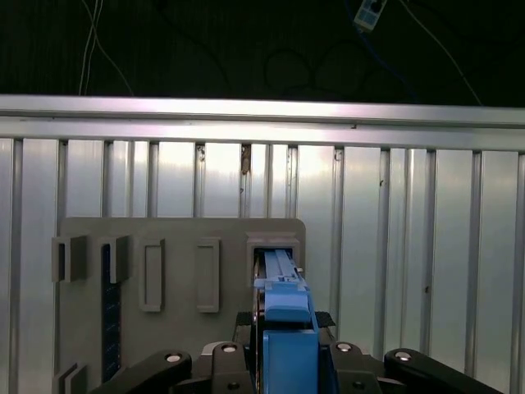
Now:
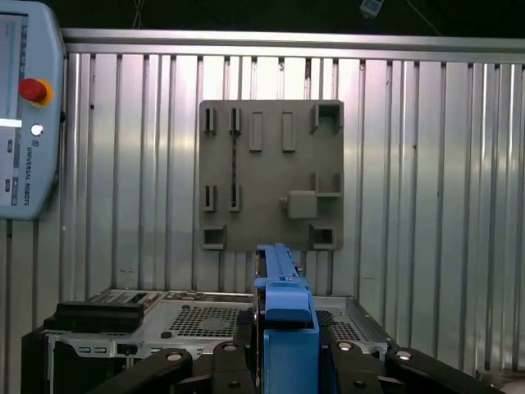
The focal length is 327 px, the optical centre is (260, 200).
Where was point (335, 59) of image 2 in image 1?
[293, 145]
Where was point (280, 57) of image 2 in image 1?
[198, 142]
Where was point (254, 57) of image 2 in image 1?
[154, 142]
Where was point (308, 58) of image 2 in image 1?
[245, 143]
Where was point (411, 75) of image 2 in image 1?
[422, 169]
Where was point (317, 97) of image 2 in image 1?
[261, 208]
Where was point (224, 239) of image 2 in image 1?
out of view
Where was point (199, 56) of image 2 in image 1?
[62, 139]
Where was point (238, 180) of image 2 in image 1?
[124, 356]
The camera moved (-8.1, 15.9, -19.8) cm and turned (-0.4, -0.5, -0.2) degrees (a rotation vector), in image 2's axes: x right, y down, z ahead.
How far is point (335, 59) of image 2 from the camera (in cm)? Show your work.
Same point in image 1: (293, 145)
Lens distortion: small
Corrected for the turn = (293, 145) rotated by (0.4, 0.5, 0.2) degrees = (296, 143)
Parallax in y = 143 - 59 = 84 px
Pixels from centre = 143 - 200 = -57 px
Depth = (focal length * move down - pixels from centre * move ahead) / parallax = (327 * 15.9 - (-57) * (-19.8)) / 84 = (5199.3 - 1128.6) / 84 = 4070.7 / 84 = 48.5 cm
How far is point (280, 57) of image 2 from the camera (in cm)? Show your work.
Same point in image 1: (198, 142)
Lens distortion: small
Corrected for the turn = (198, 142) rotated by (0.4, 0.5, 0.2) degrees = (201, 140)
Parallax in y = 140 - 57 = 83 px
Pixels from centre = 140 - 200 = -60 px
Depth = (focal length * move down - pixels from centre * move ahead) / parallax = (327 * 15.9 - (-60) * (-19.8)) / 83 = (5199.3 - 1188) / 83 = 4011.3 / 83 = 48.3 cm
